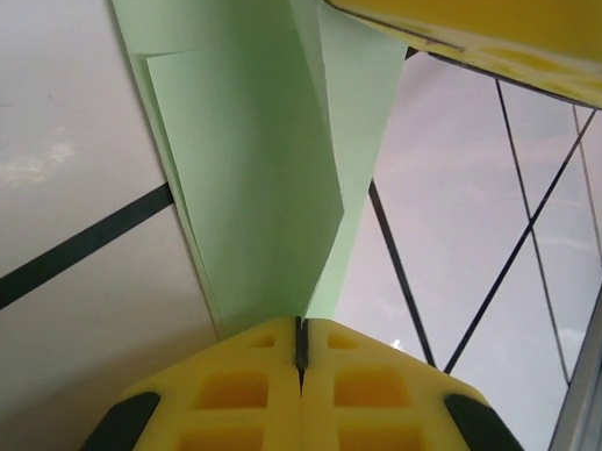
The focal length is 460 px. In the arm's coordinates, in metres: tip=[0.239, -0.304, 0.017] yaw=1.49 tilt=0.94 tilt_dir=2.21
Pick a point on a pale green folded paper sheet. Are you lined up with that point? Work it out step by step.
Pale green folded paper sheet: at (263, 184)
Where the gripper would land if it went straight down: (272, 334)
Offset right in the image ~ -0.007 m
Offset up in the image ~ 0.033 m
Image right, in the arm's axes = (cos(yaw), sin(yaw)) = (cos(1.49), sin(1.49)) = (0.081, 0.997)
Image up, in the arm's axes = (-sin(yaw), cos(yaw)) = (-0.997, 0.081)
Move = offset right * image right + offset up * image up = -0.007 * (0.081, 0.997) + 0.033 * (-0.997, 0.081) = (-0.033, -0.004) m
New position = tip + move = (0.239, -0.304) + (-0.033, -0.004) = (0.206, -0.308) m
Distance to move = sqrt((-0.033)**2 + (-0.004)**2) = 0.033 m
Lined up (within 0.02 m)? 0.033 >= 0.02, so no
